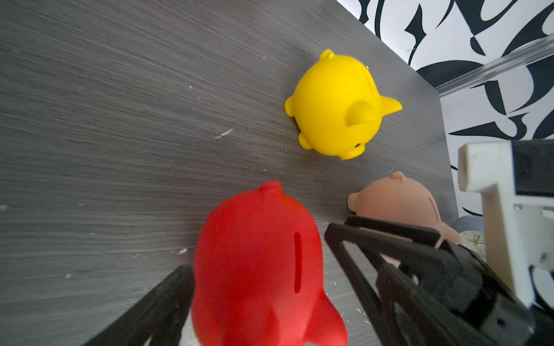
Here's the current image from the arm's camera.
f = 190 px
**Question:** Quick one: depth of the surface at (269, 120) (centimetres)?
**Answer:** 25.5 centimetres.

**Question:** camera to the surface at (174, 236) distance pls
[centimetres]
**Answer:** 17.5 centimetres.

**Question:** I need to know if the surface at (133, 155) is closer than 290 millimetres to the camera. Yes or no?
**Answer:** Yes.

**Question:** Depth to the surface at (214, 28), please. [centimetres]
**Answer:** 23.5 centimetres.

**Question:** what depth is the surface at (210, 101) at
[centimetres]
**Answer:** 21.6 centimetres.

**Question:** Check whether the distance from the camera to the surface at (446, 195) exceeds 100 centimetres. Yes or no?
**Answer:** No.

